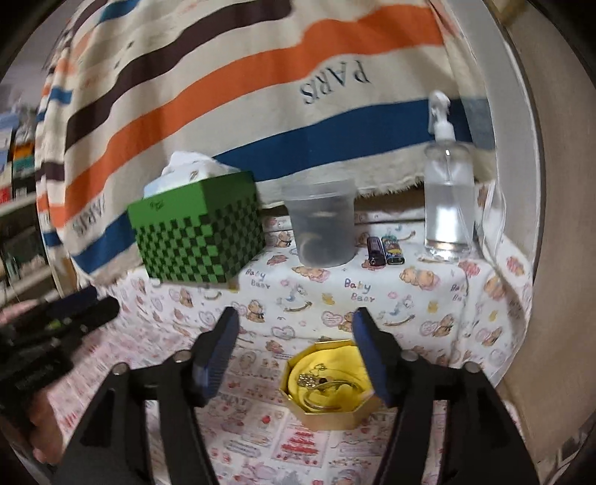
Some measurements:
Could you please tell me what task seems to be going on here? A gripper seems to be reaching toward a small open box on a cloth-covered surface, perhaps to handle the box or the jewelry in it.
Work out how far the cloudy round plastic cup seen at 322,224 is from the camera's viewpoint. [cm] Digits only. 26.2
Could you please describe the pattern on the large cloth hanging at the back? It has broad orange, blue and dark brown stripes on a cream background, with some upside-down lettering.
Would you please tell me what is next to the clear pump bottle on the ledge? Two small, dark, rectangular objects are lying next to the pump bottle.
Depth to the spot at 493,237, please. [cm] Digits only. 19.9
